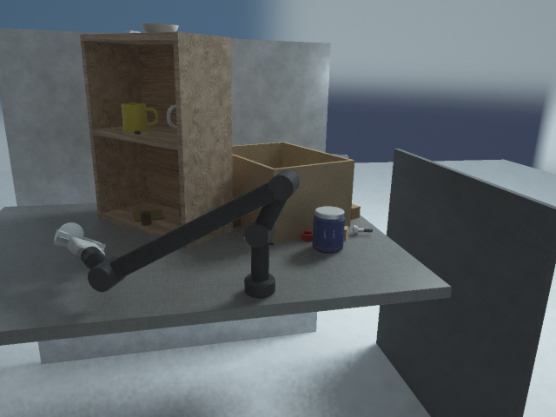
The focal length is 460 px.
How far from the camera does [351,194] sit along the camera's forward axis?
145.3 cm

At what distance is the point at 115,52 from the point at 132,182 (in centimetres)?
42.3

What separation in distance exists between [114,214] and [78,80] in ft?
1.838

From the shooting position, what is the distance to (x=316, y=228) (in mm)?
1262

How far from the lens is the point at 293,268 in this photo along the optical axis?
116.8cm

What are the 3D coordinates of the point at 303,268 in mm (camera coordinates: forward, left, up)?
(1174, -66, -153)

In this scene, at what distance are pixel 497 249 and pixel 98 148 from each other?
49.07 inches

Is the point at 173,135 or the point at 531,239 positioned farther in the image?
the point at 173,135

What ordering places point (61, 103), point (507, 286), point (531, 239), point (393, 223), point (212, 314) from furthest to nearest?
point (393, 223), point (61, 103), point (507, 286), point (531, 239), point (212, 314)

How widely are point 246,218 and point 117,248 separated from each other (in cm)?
38.8

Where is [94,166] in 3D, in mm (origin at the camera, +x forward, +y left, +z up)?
(1473, 582, 133)

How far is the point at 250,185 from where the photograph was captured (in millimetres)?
1389

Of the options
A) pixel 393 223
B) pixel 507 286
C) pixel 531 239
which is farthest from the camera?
pixel 393 223

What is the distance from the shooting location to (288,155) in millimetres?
1710

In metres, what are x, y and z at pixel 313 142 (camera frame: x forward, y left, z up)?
(1.969, -0.152, 0.282)

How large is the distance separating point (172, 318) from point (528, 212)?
928mm

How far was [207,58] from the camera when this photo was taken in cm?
121.2

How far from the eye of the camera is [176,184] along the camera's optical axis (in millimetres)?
1544

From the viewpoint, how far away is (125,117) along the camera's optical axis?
4.534 ft

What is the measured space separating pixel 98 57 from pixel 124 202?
0.470m

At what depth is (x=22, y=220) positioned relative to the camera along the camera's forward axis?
1.490 metres

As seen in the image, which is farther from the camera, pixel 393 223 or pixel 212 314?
pixel 393 223

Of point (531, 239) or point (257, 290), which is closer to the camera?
point (257, 290)
